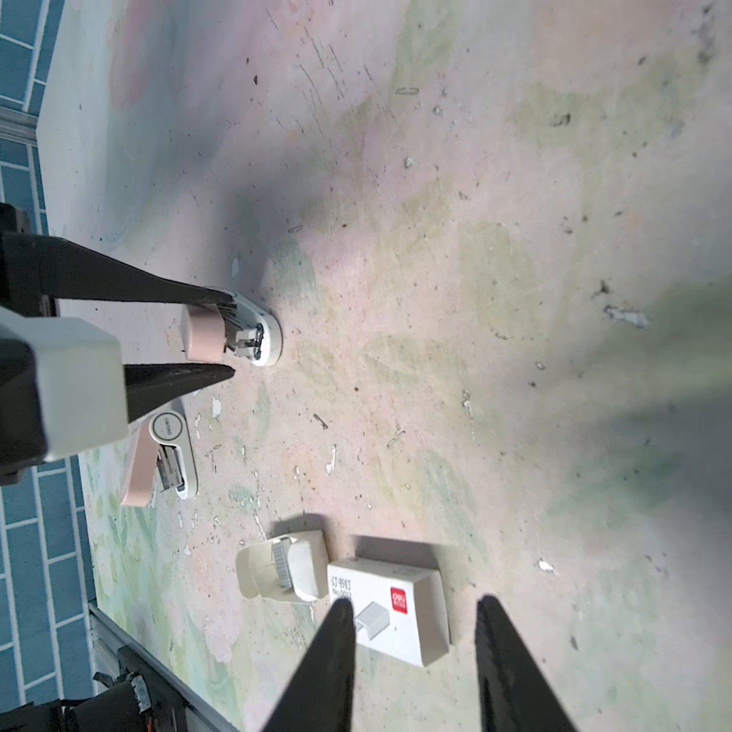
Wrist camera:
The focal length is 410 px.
Horizontally, the smaller-looking stapler falls on this side of the gripper in the photo: left
Horizontally in the image, the smaller-looking stapler is, relative to the box located at (279, 565), to the left.
